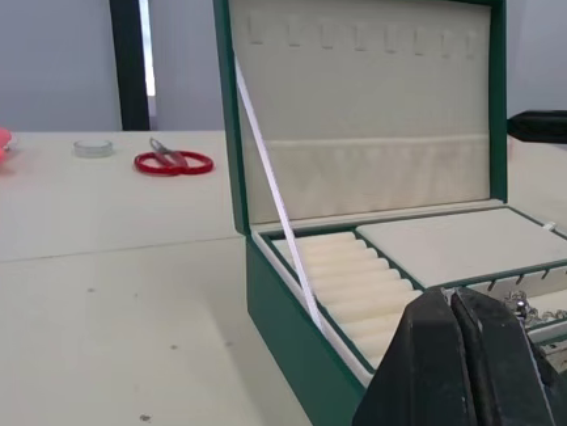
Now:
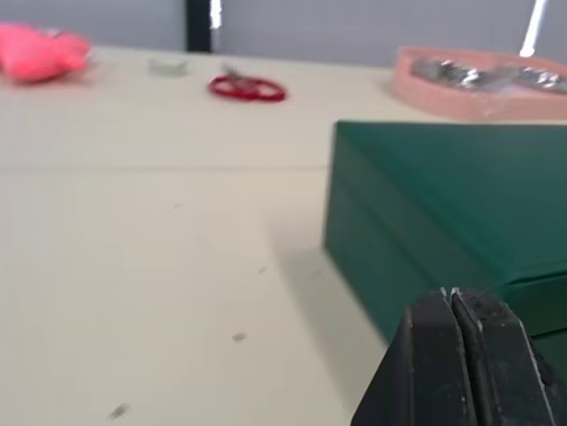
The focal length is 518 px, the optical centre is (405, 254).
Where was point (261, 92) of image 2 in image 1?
[188, 165]
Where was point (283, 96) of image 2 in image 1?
[211, 167]
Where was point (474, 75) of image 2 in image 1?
hidden
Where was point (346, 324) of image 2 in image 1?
[257, 393]
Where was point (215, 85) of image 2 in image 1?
[141, 162]
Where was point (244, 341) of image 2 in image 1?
[153, 422]
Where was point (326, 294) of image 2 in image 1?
[240, 364]
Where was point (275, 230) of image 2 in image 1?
[193, 304]
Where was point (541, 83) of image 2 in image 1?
hidden
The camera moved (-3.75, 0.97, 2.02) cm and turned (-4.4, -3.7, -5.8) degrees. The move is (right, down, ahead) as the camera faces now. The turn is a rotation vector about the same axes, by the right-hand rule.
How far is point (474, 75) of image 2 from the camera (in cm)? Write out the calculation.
Match in image 1: hidden, so can't triangulate
Depth by eye ≈ 73.0 cm
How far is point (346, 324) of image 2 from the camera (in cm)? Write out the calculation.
Match in image 1: (257, 393)
Lens distortion: small
Without the rotation = (257, 393) rotated by (4.4, 3.7, 5.8) degrees = (284, 336)
Shift in x = 284 − 346 = -62 px
Pixels from centre = 284 − 405 = -121 px
Depth = (focal length × move right − pixels from centre × move ahead) ÷ shift = (518 × (-3.75) − (-121) × 2.02) ÷ (-62) = (-1942.5 − (-244.42)) ÷ (-62) = -1698.08 ÷ (-62) = 27.4 cm
